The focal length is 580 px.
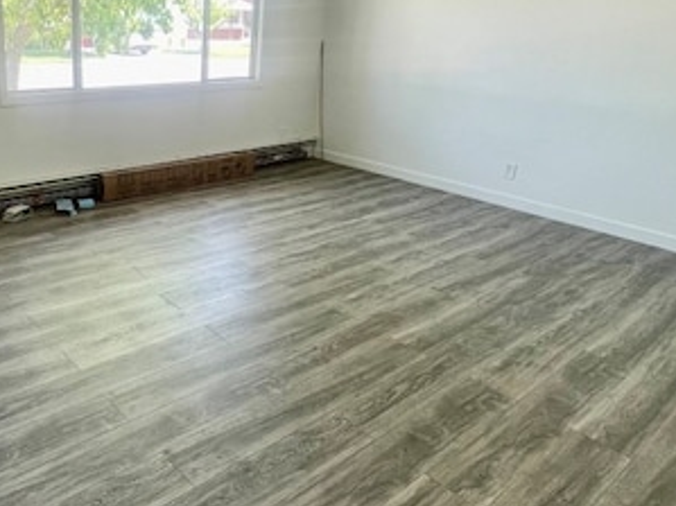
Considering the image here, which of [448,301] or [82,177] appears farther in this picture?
[82,177]

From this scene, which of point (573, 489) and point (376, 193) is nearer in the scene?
point (573, 489)

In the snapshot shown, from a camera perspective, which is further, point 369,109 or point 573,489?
point 369,109

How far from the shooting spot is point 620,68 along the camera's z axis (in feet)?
14.8

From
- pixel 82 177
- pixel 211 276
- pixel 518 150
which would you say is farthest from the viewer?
pixel 518 150

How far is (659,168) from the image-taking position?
4.57m

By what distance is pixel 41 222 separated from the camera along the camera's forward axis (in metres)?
3.80

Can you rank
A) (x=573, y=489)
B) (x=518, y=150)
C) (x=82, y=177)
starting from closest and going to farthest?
(x=573, y=489)
(x=82, y=177)
(x=518, y=150)

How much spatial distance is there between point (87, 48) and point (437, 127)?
311cm

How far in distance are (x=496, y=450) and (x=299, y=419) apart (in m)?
0.69

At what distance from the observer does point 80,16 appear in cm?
394

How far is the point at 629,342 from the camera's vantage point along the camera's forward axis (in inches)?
130

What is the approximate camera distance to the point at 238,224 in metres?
4.21

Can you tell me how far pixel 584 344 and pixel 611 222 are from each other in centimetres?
192

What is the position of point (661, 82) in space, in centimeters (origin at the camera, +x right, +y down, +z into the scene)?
(201, -116, 441)

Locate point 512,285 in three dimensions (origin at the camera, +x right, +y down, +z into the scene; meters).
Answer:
(0.92, 0.16, 3.75)

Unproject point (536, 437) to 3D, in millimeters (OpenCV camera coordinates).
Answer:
(669, 657, 2478)

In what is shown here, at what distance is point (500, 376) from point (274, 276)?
50.0 inches

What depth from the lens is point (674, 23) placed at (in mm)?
4271

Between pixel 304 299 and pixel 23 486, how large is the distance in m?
1.76

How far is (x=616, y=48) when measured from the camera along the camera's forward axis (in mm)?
4501

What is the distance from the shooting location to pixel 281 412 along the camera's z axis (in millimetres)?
2328

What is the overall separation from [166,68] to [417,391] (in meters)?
3.54
